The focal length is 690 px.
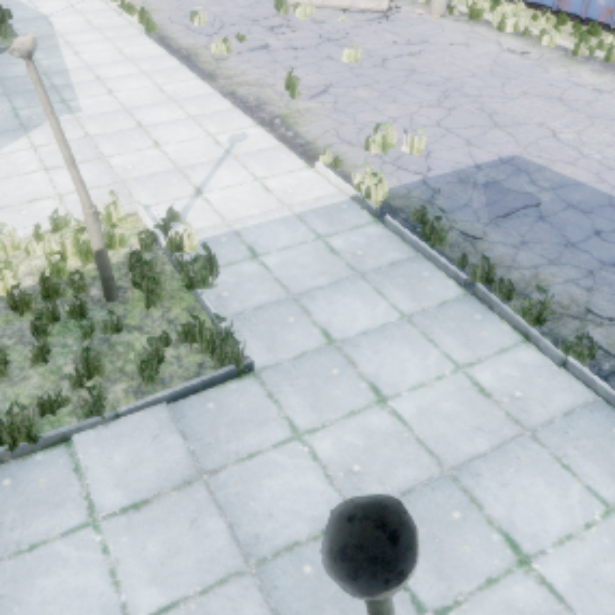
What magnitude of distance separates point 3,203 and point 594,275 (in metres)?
8.57

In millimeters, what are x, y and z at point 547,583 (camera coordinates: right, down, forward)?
(1876, 2124, 5836)

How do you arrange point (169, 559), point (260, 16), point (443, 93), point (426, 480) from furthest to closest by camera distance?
point (260, 16)
point (443, 93)
point (426, 480)
point (169, 559)

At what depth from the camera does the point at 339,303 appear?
28.2 ft

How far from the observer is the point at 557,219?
1027cm

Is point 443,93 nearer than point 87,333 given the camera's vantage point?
No

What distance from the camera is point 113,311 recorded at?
7837 millimetres

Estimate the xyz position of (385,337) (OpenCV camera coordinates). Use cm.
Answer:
(88, 29, 810)

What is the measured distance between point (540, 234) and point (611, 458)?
157 inches

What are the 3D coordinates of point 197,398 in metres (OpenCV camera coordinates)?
(-1.15, 0.89, 7.28)

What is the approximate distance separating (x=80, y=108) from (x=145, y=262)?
6.59 m

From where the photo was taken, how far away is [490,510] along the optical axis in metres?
6.34

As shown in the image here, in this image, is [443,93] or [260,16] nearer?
[443,93]

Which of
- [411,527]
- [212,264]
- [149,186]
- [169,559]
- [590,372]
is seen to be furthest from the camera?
[149,186]

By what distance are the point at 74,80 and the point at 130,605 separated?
1223cm

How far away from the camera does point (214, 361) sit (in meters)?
7.72

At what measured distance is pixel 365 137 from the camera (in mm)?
12364

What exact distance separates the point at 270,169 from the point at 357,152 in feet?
5.43

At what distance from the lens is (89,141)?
12157 mm

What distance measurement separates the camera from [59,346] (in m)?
7.85

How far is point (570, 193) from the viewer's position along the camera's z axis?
10904 mm

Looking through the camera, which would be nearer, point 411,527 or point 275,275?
point 411,527

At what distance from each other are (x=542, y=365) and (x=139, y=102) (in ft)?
31.9
